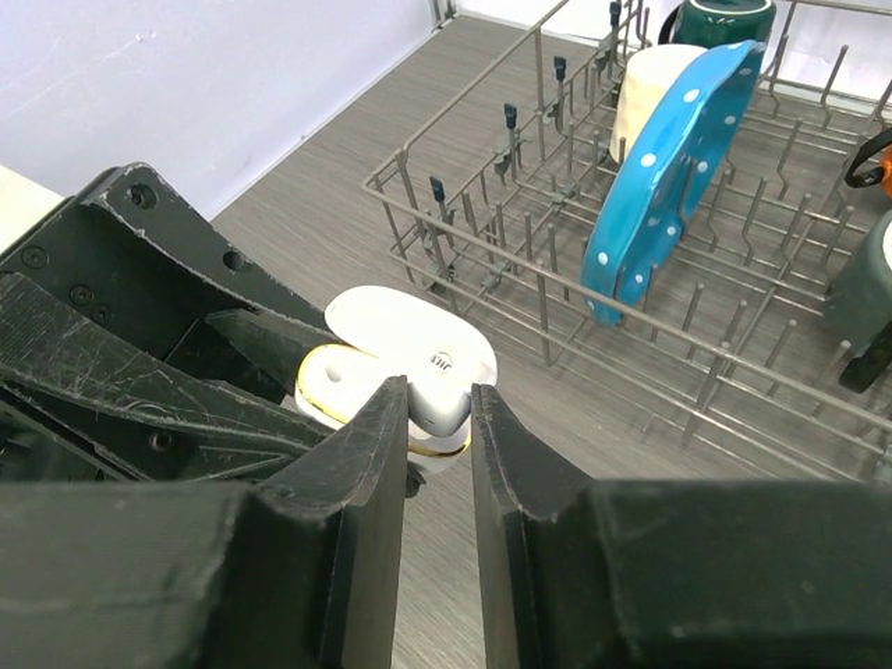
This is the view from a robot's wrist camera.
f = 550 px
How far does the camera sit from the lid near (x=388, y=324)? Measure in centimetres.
15.9 centimetres
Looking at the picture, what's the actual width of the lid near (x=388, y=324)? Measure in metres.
0.021 metres
